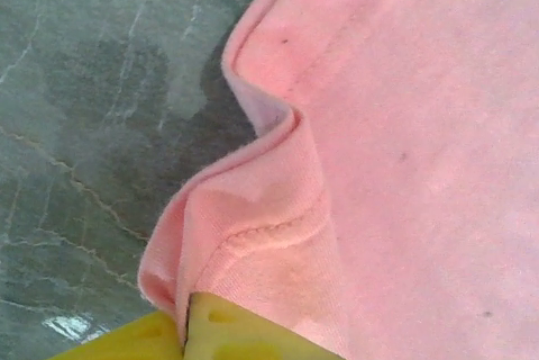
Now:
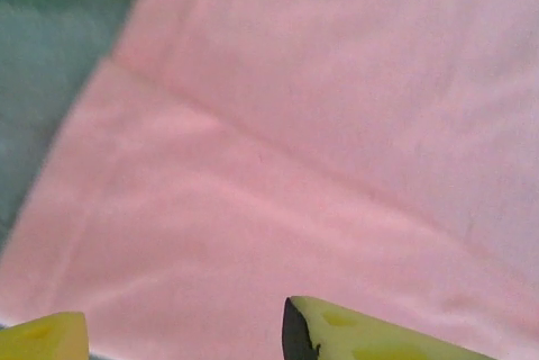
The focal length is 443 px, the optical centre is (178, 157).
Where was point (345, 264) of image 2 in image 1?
out of view
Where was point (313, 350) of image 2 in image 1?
on the gripper
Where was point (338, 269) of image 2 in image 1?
out of view
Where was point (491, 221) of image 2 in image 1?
out of view
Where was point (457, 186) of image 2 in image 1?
out of view
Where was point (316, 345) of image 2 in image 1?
on the gripper
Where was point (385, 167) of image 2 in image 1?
out of view
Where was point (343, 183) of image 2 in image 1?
out of view
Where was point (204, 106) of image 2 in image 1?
out of view
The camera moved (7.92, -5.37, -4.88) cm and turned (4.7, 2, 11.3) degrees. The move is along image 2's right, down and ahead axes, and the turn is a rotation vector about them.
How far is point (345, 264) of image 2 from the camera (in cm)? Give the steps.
Same point in image 1: out of view, so can't triangulate
Depth by eye ≈ 19.1 cm
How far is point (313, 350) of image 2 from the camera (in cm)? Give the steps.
Same point in image 1: it moves with the camera, so can't triangulate
Depth by eye ≈ 7.2 cm
